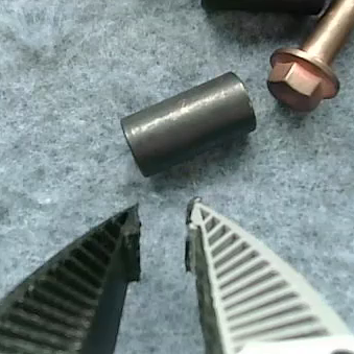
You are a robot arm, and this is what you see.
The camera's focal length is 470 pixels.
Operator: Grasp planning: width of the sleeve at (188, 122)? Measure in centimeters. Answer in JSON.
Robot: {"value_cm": 1.7}
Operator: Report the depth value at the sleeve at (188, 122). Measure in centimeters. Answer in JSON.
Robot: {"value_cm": 12.5}
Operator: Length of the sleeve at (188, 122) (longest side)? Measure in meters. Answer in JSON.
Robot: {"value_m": 0.034}
